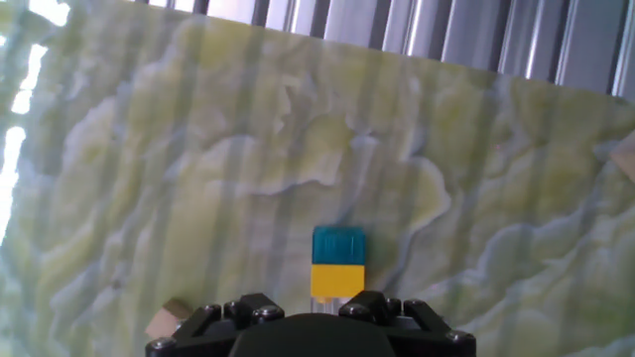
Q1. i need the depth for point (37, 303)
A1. About 30.2 centimeters

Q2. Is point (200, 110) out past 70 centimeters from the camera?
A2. No

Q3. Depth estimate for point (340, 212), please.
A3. About 30.1 centimeters

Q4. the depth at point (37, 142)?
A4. About 30.2 centimeters

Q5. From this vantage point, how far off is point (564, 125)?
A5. About 29.9 centimeters

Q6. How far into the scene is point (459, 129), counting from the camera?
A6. About 29.9 centimeters

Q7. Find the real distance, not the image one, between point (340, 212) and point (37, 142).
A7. About 20.9 centimeters

